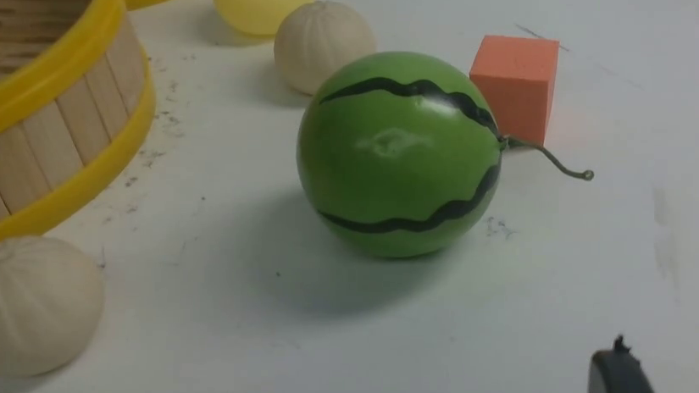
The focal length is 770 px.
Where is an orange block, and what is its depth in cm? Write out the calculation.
Position in the image: (513, 73)
Opposite edges: (505, 134), (517, 37)
Size in the image = sqrt((517 - 505)^2 + (134 - 37)^2) = 98 px
Physical size ≈ 4.2 cm
Distance from the camera = focal length * physical size / size in the image = 770 * 4.2 / 98 = 33.0 cm
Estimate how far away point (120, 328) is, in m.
0.283
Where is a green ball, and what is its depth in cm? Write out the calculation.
Position in the image: (400, 142)
Opposite edges: (338, 70), (459, 235)
Size in the image = sqrt((459 - 338)^2 + (235 - 70)^2) = 205 px
Physical size ≈ 7.1 cm
Distance from the camera = focal length * physical size / size in the image = 770 * 7.1 / 205 = 26.7 cm
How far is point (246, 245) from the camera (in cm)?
30.9
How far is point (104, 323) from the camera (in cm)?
28.5
